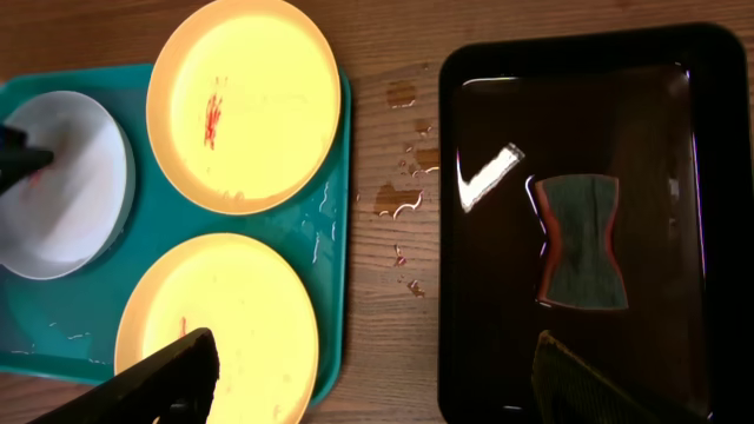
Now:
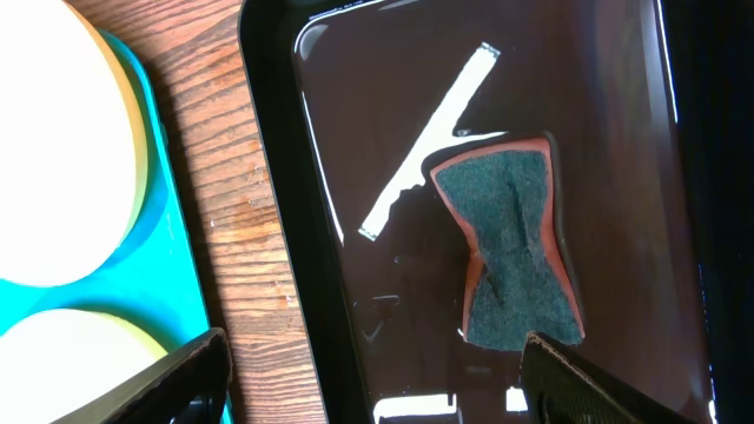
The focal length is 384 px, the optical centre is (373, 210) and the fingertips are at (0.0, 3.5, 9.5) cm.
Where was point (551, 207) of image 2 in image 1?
[615, 217]
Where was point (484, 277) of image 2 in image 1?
[564, 254]
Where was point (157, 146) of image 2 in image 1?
[344, 134]
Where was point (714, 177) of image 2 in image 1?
[719, 214]
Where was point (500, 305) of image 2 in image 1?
[575, 274]
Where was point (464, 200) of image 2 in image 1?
[559, 202]
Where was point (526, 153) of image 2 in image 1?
[605, 179]
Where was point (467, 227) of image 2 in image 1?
[554, 221]
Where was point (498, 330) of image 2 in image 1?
[571, 291]
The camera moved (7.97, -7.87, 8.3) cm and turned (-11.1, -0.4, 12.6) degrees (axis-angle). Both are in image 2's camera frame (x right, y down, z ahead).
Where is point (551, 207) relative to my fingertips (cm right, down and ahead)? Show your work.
In image 1: (615, 217)
Lens distortion: small
With the camera's turn undone = (615, 217) rotated by (11.1, 0.4, -12.6) degrees = (613, 87)
Shift in y = 87 - 207 = -120 px
Pixels from centre = 87 - 210 = -123 px
Depth = (focal length × move down - pixels from centre × move ahead) / shift = (384 × (-7.87) - (-123) × 8.3) / (-120) = (-3022.08 - (-1020.9)) / (-120) = -2001.18 / (-120) = 16.7 cm
Right of the camera = (x - centre x) × depth / focal length = (551 - 373) × 16.7 / 384 = 7.7 cm
Down from the camera = (y - centre y) × depth / focal length = (207 - 210) × 16.7 / 384 = -0.1 cm
From the fingertips = (right, down, depth) - fingertips = (7.7, -0.1, 16.7) - (0.0, 3.5, 9.5) = (7.7, -3.6, 7.2) cm
Is that point where the fingertips would close? no
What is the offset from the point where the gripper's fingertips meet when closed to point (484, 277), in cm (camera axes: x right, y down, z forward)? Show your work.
In image 1: (564, 254)
Lens distortion: small
With the camera's turn undone = (564, 254) rotated by (11.1, 0.4, -12.6) degrees = (566, 136)
Shift in y = 136 - 277 = -141 px
Pixels from centre = 136 - 210 = -74 px
Depth = (focal length × move down - pixels from centre × move ahead) / shift = (384 × (-7.87) - (-74) × 8.3) / (-141) = (-3022.08 - (-614.2)) / (-141) = -2407.88 / (-141) = 17.1 cm
Right of the camera = (x - centre x) × depth / focal length = (484 - 373) × 17.1 / 384 = 4.9 cm
Down from the camera = (y - centre y) × depth / focal length = (277 - 210) × 17.1 / 384 = 3.0 cm
From the fingertips = (right, down, depth) - fingertips = (4.9, 3.0, 17.1) - (0.0, 3.5, 9.5) = (4.9, -0.5, 7.6) cm
Is that point where the fingertips would close? no
